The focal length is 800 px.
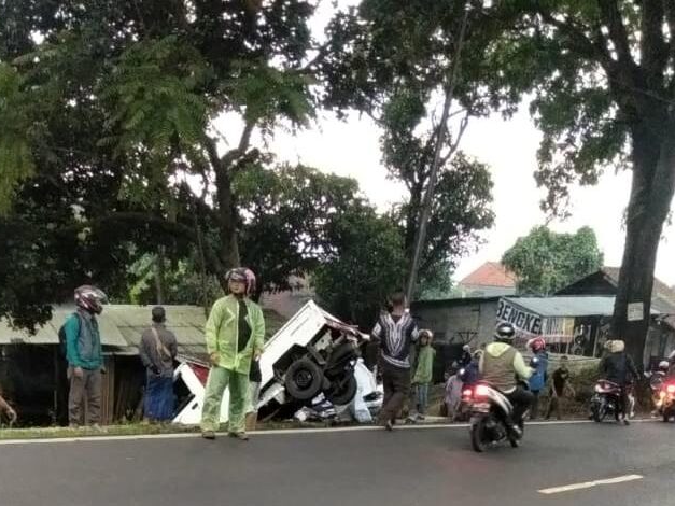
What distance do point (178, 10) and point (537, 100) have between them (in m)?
9.50

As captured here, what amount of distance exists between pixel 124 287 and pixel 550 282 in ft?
84.6

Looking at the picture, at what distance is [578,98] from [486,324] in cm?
1201

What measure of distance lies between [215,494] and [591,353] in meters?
27.0

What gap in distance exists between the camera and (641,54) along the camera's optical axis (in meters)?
18.3

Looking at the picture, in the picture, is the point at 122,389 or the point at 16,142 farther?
the point at 122,389

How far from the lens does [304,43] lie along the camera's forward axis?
14820mm

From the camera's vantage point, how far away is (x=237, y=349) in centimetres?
859

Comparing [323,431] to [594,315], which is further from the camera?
[594,315]

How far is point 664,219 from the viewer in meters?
18.6

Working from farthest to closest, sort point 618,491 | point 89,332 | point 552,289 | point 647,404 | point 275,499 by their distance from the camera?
point 552,289
point 647,404
point 89,332
point 618,491
point 275,499

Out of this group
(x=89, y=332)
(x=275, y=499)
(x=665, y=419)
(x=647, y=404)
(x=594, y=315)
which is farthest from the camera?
(x=594, y=315)

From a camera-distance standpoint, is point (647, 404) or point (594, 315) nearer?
point (647, 404)

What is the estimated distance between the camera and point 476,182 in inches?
999

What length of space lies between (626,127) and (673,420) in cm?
727

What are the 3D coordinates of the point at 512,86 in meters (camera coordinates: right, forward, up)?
(4.26, 19.56, 4.04)

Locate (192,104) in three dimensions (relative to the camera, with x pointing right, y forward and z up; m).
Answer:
(-2.00, 10.98, 2.03)

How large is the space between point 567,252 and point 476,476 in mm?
36366

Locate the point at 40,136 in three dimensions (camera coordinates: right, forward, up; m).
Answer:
(-5.20, 13.96, 2.05)

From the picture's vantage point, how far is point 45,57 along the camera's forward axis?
12511 mm

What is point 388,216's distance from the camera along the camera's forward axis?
82.0 ft

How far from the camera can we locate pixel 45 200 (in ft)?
56.2

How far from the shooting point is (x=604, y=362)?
15102 mm
